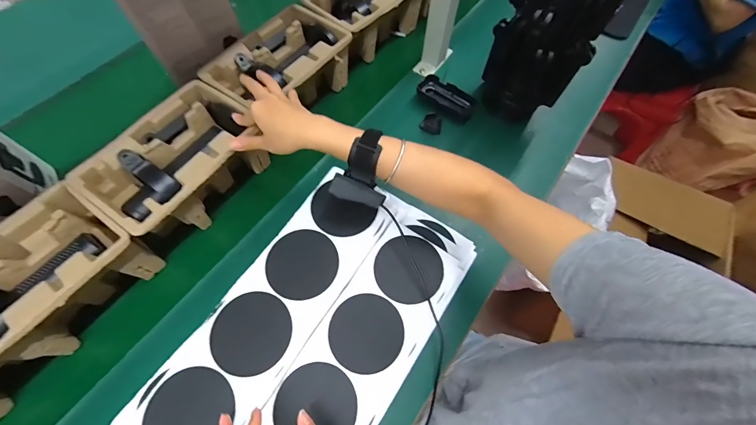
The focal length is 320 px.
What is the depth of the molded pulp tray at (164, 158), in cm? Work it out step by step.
Edges: (103, 211), (241, 107)
Real size ≈ 25.9 cm
Apparent size = √((241 - 103)² + (211 - 107)²) = 173 px
Depth = focal length · real size / apparent size = 320 · 25.9 / 173 = 47.9 cm
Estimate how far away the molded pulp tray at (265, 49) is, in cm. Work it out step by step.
Edges: (234, 100), (343, 28)
Real size ≈ 22.8 cm
Apparent size = √((343 - 234)² + (100 - 28)²) = 131 px
Depth = focal length · real size / apparent size = 320 · 22.8 / 131 = 55.7 cm
